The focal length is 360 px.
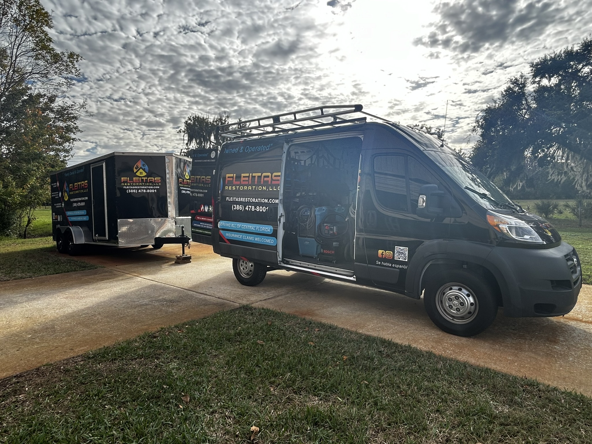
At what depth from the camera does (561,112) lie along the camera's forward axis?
20.2 metres

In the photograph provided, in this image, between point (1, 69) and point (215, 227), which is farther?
point (1, 69)

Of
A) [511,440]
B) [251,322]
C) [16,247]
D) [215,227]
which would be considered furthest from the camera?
[16,247]

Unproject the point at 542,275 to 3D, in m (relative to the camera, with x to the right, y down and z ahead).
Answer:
(2.58, 0.56, 3.72)

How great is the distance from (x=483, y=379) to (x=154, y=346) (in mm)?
3251

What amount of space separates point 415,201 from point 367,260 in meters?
1.02

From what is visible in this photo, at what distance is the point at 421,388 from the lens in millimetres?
2984

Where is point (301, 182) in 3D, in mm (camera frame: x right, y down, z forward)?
(104, -721, 6539)

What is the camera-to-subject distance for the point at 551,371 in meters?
3.35

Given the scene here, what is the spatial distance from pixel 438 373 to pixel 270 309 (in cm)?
256

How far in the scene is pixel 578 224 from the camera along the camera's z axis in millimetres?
19250

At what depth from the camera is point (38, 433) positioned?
95.4 inches

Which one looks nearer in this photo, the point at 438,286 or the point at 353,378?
the point at 353,378

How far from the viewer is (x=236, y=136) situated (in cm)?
684

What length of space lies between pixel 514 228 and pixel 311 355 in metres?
2.60

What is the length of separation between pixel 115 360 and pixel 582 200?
24.3 m

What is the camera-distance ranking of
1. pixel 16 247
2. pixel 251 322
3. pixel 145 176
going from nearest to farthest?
1. pixel 251 322
2. pixel 145 176
3. pixel 16 247

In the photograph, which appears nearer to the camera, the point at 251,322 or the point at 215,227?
the point at 251,322

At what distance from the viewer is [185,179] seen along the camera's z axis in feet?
32.6

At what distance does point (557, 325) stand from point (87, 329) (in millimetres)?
6039

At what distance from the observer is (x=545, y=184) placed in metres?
25.2

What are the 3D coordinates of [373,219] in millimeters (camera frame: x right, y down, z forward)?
(1045, -37, 4781)

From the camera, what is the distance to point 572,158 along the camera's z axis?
21.7 metres
